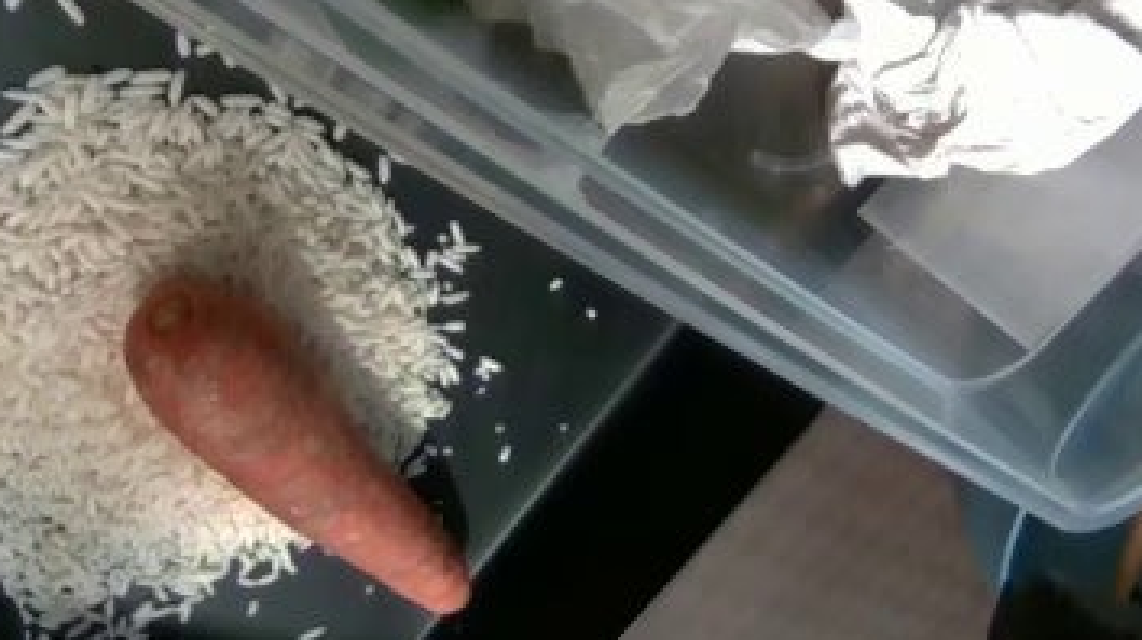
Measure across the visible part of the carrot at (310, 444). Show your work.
Physical span ≈ 2.3 cm
Edge pixels: (255, 499), (345, 410)
Apparent span = √((345 − 255)² + (499 − 410)²) = 127 px
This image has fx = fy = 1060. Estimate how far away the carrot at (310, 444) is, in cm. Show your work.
Depth = focal length × physical span ÷ apparent span = 1060 × 2.3 ÷ 127 = 19.2 cm
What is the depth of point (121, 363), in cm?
20.3
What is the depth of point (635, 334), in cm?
25.9
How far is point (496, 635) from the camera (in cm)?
27.8
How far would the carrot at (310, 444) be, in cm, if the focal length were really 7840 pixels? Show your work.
Depth = focal length × physical span ÷ apparent span = 7840 × 2.3 ÷ 127 = 142.0 cm
